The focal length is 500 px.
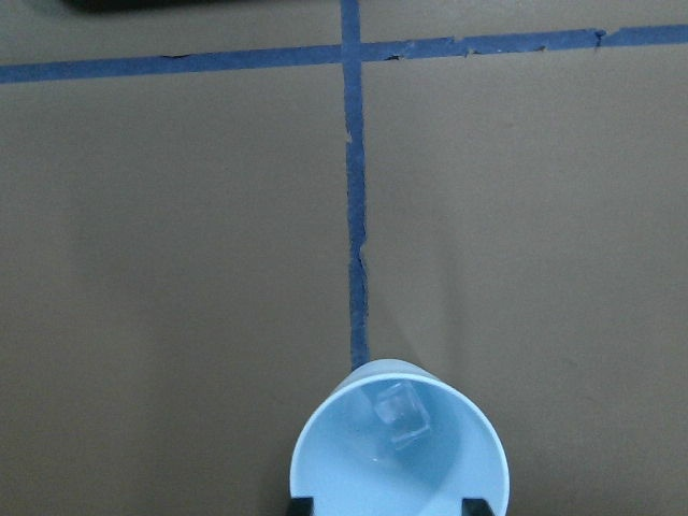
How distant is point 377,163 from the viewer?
0.26 metres

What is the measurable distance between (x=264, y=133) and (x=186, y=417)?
156mm

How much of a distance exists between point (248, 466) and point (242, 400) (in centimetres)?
3.5

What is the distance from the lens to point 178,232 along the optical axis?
0.26 meters

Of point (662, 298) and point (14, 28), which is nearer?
point (662, 298)

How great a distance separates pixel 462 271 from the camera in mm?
255

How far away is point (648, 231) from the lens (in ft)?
0.82

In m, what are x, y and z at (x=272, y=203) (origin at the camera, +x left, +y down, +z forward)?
(0.038, -0.028, 0.262)

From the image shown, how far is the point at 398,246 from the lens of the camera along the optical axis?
0.26 metres

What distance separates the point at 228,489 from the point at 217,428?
0.03 m

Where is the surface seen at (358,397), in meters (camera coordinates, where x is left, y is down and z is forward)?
(-0.007, 0.071, 0.252)

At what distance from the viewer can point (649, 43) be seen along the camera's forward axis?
0.25 meters

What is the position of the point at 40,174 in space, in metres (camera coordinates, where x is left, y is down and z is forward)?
(0.166, -0.044, 0.269)

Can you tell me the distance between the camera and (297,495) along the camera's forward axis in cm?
17.9

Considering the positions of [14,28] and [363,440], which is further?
[14,28]

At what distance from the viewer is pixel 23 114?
0.886 ft

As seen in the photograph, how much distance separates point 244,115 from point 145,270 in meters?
0.10

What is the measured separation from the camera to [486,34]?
25.5cm

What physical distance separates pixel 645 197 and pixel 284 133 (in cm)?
18.7

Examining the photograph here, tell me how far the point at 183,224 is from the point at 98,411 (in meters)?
0.11
